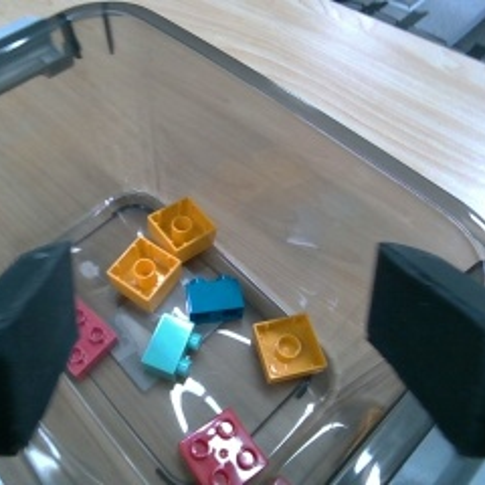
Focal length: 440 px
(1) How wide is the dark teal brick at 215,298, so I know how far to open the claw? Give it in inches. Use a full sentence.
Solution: Measured across, the dark teal brick at 215,298 comes to 1.3in.
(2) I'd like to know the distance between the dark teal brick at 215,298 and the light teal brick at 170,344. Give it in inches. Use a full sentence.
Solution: A string stretched from the dark teal brick at 215,298 to the light teal brick at 170,344 would measure 1.5in.
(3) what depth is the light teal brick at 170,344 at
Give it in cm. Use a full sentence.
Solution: Looking through the camera, the light teal brick at 170,344 is about 24.0cm away.
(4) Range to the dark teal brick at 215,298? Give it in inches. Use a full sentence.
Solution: The distance from the camera to the dark teal brick at 215,298 is 10.0in.
